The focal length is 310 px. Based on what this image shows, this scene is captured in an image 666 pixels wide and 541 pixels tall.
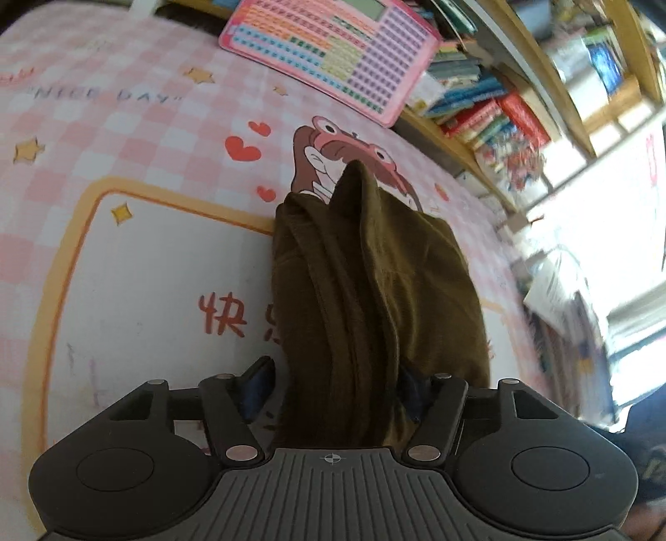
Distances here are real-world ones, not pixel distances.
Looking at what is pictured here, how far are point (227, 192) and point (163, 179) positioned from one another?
4.7 centimetres

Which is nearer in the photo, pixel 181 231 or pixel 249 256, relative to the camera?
pixel 181 231

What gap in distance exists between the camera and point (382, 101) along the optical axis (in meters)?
0.431

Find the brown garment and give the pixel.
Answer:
(366,283)

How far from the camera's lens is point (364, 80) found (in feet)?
1.306

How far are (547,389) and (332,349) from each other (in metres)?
0.495

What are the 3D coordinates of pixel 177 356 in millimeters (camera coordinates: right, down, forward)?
(-77, 34, 135)

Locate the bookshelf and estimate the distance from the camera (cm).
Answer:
(491, 104), 50.1 cm

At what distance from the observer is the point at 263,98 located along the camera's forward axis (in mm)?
292

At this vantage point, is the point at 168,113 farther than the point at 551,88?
No

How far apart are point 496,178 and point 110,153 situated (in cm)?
76.3

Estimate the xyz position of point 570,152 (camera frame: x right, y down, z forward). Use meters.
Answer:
(0.609, -0.346, 0.572)

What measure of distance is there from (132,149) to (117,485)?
20.5 centimetres

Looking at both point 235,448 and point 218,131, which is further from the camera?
point 218,131

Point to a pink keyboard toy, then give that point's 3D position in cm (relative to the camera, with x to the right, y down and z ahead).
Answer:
[329,54], at (-0.7, -33.2, 35.3)

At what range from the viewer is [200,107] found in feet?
0.739

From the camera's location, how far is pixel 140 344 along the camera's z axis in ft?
0.412

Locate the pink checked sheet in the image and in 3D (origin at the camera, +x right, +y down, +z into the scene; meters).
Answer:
[104,137], at (-0.160, -0.104, 0.153)

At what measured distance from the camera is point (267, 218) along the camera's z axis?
214 mm

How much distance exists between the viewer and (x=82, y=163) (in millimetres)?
137

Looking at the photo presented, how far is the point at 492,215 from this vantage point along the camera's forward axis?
0.645 metres
